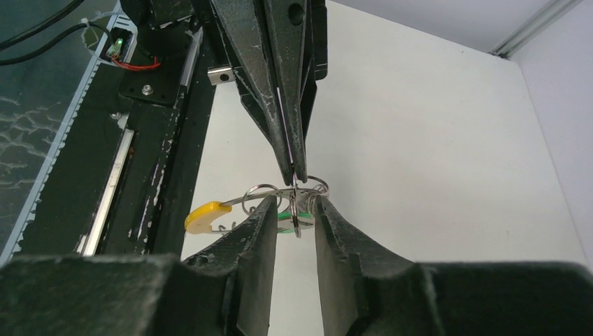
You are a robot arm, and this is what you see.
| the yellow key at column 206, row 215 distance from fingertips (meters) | 0.077 |
